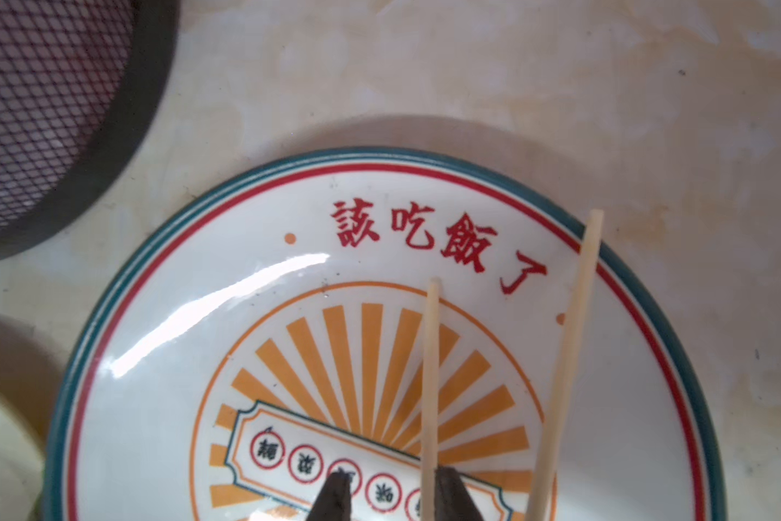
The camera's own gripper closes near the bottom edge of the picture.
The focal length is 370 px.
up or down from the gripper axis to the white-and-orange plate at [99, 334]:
up
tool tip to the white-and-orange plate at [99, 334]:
4.0 inches
